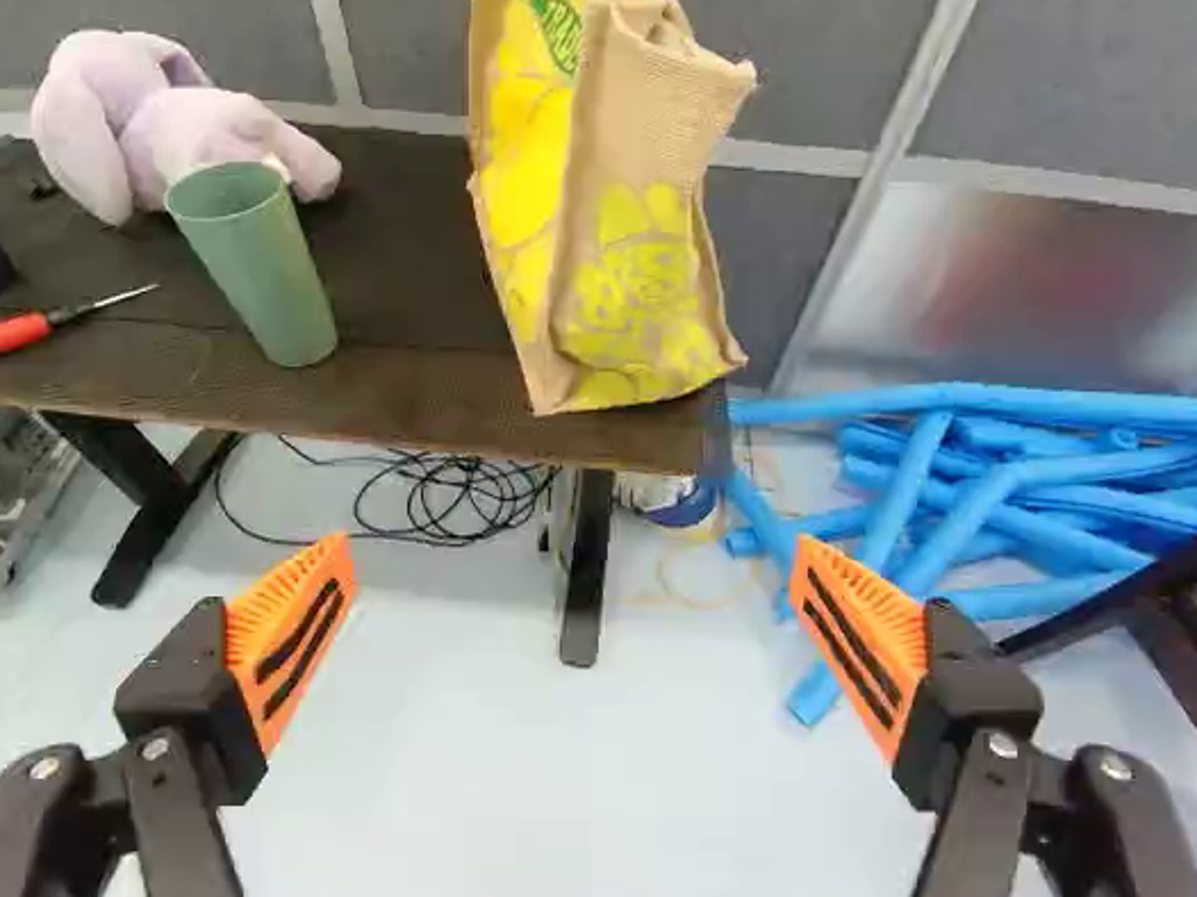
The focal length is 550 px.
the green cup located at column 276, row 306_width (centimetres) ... 8.0
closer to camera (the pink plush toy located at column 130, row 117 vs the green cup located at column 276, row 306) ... green cup
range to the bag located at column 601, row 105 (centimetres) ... 31.2
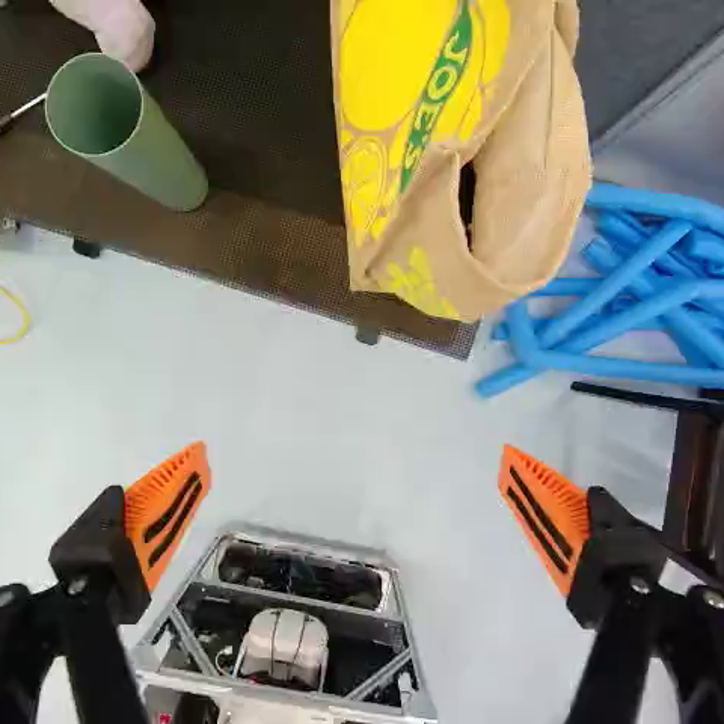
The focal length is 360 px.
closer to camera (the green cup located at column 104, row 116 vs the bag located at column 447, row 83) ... bag
